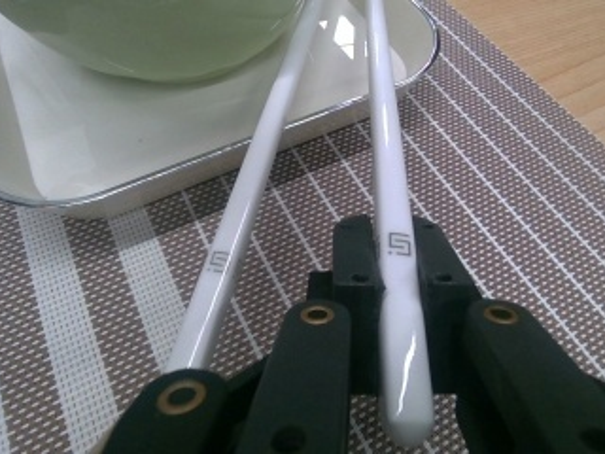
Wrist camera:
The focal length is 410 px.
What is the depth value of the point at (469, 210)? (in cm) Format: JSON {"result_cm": 13}
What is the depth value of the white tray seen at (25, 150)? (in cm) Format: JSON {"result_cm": 14}
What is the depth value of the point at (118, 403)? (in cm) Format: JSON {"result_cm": 10}
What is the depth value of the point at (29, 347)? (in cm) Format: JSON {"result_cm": 11}
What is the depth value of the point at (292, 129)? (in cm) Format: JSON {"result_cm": 11}
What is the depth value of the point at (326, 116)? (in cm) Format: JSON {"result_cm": 11}
